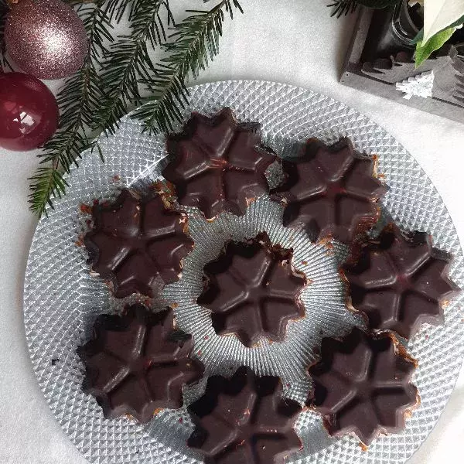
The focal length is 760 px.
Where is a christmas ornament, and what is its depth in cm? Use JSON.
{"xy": [417, 85], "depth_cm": 50.1}
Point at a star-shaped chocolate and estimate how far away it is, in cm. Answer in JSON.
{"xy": [138, 363], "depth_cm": 52.4}
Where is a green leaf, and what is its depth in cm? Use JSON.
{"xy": [431, 45], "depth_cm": 41.2}
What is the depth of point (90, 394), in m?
0.537
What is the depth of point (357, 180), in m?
0.519
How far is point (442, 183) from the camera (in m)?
0.560
